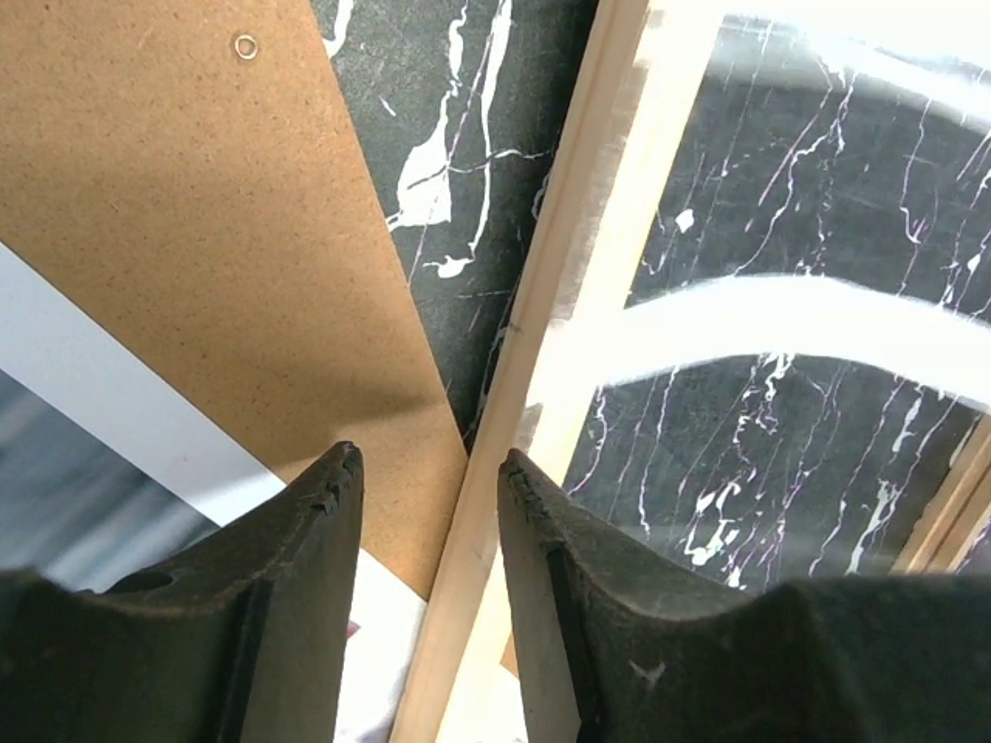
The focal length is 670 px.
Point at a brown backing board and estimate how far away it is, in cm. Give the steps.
Position in the image: (147, 155)
Endpoints: (95, 320), (322, 48)
Size in the image = √((322 − 95)² + (320 − 48)²) = 354 px
True size ≈ 6.2 cm
Distance = focal length × true size ÷ size in the image = 670 × 6.2 ÷ 354 = 11.7 cm
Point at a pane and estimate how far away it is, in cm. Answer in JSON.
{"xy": [891, 169], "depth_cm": 21.3}
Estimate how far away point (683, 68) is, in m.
0.133
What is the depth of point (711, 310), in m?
0.202
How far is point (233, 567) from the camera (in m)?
0.080
